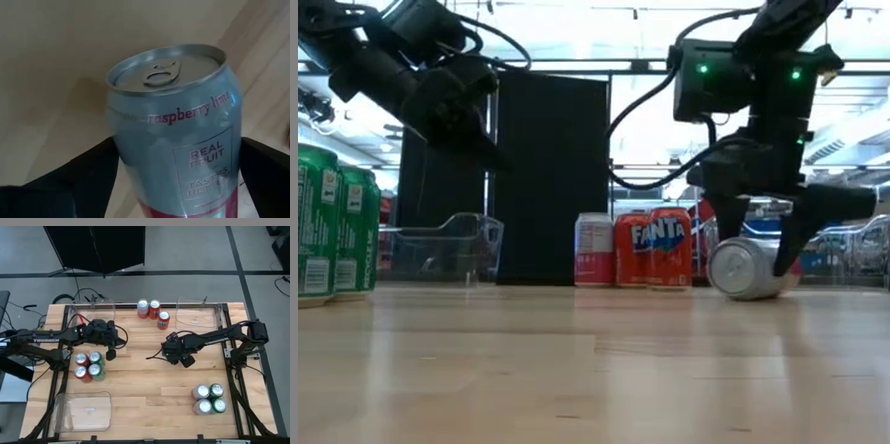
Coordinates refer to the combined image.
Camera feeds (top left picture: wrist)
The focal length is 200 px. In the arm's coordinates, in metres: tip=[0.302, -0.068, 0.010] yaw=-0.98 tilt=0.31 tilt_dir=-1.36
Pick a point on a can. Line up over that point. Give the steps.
Can: at (178, 126)
Spot straight below the gripper: (173, 143)
Offset right in the image ≈ -0.011 m (measured parallel to the ground, though from here the point appears right of the landing spot)
Offset up in the image ≈ 0.029 m
Image right, in the arm's axes = (cos(yaw), sin(yaw)) = (cos(-0.98), sin(-0.98)) = (0.557, -0.830)
Image up, in the arm's axes = (-sin(yaw), cos(yaw)) = (0.830, 0.557)
Move = offset right × image right + offset up × image up = -0.011 × (0.557, -0.830) + 0.029 × (0.830, 0.557) = (0.018, 0.025) m
New position = tip + move = (0.302, -0.068) + (0.018, 0.025) = (0.320, -0.043) m
Distance to move = √(0.018² + 0.025²) = 0.031 m
Lined up already (within 0.02 m)? 0.031 ≥ 0.02, so no
